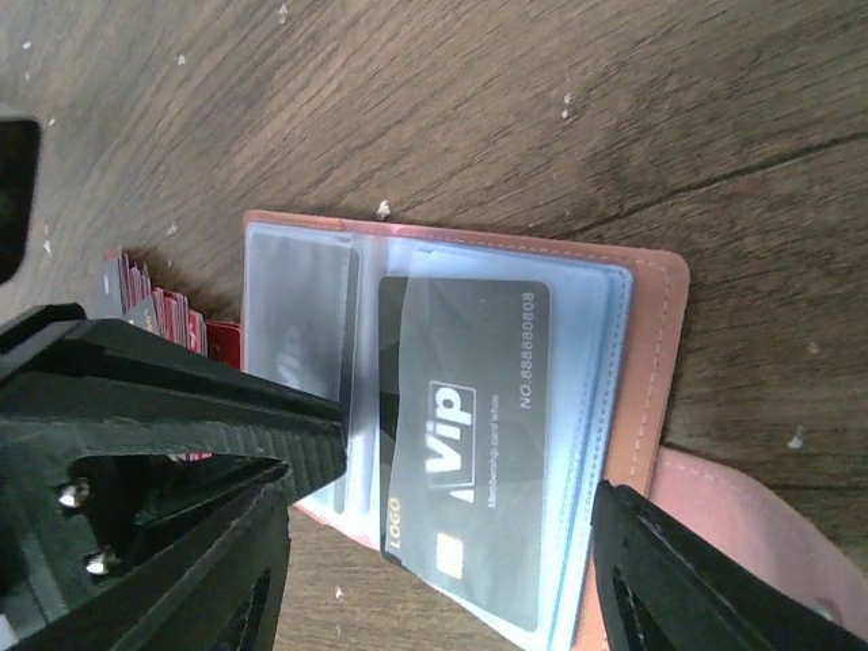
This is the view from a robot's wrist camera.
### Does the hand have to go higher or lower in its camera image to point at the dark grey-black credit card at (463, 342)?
up

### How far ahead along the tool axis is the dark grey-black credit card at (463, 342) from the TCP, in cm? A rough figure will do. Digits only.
5

